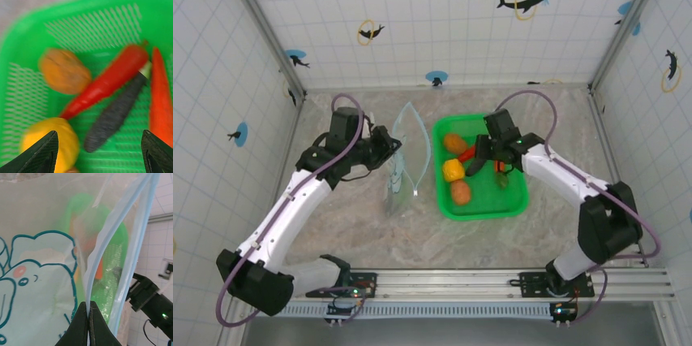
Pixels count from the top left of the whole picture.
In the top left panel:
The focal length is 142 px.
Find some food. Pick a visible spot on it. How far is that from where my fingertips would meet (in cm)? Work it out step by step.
Where the fingertips would meet: pixel (99, 138), depth ~ 9.5 cm
Food: pixel (106, 84), depth ~ 20.9 cm
Ahead = object depth - fingertip depth = 20.9 - 9.5 = 11.4 cm
Right of the fingertips ~ 1.2 cm
Down from the fingertips ~ -3.7 cm
Total distance = sqrt(ahead**2 + right**2 + down**2) = sqrt(11.4**2 + 1.2**2 + (-3.7)**2) = 12.0 cm
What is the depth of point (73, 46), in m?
0.241
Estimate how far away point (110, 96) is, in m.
0.235
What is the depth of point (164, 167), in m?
0.063
